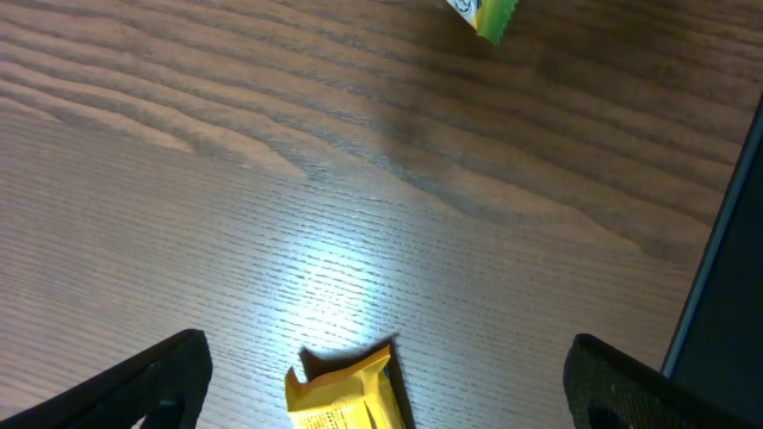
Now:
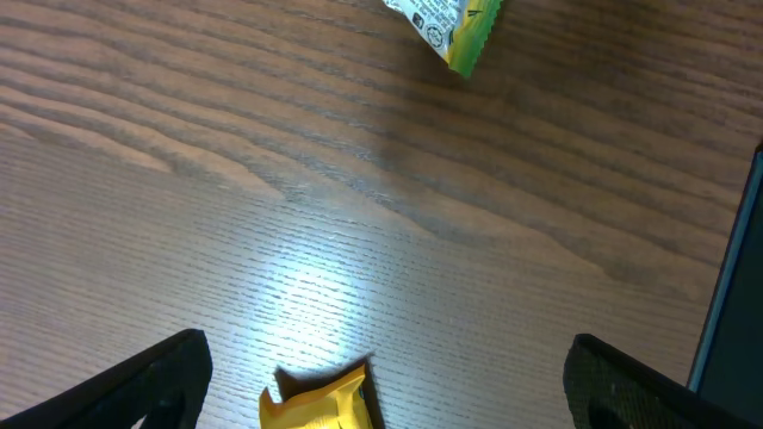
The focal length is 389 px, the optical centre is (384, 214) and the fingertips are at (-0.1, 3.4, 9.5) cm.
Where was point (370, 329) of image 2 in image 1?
[394, 309]
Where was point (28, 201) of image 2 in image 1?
[56, 184]
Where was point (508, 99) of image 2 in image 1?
[538, 68]
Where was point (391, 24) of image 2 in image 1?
out of view
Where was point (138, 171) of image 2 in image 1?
[161, 151]
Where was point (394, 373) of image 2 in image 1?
[419, 354]
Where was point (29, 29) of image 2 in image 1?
[51, 10]
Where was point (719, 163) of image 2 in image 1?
out of view
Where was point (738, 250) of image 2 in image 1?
out of view
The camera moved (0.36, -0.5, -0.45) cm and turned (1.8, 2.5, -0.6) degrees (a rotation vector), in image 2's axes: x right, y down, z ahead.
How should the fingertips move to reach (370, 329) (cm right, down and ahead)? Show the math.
Match in image 1: (394, 309)
Lens distortion: small
Without the rotation = (394, 309) rotated by (-1.8, -2.5, 0.6) degrees = (376, 322)
Shift in y = 322 − 329 = -7 px, too small to triangulate
Estimated depth ≈ 20.2 cm
Right of the camera = (x − centre x) × depth ÷ focal length = (370 − 384) × 20.2 ÷ 389 = -0.7 cm
Down from the camera = (y − centre y) × depth ÷ focal length = (329 − 214) × 20.2 ÷ 389 = 6.0 cm
Offset = (right, down, depth) − fingertips = (-0.7, 6.0, 20.2) − (-0.1, 3.4, 9.5) = (-0.6, 2.6, 10.7) cm
Between the fingers? no
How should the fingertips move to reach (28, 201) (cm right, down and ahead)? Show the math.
Match in image 1: (56, 184)
Lens distortion: small
Without the rotation = (56, 184) rotated by (-1.8, -2.5, 0.6) degrees = (27, 192)
Shift in y = 192 − 201 = -9 px, too small to triangulate
Estimated depth ≈ 20.5 cm
Right of the camera ≈ -19.1 cm
Down from the camera ≈ -0.7 cm
Offset = (right, down, depth) − fingertips = (-19.1, -0.7, 20.5) − (-0.1, 3.4, 9.5) = (-19.0, -4.1, 11.0) cm
Between the fingers? no
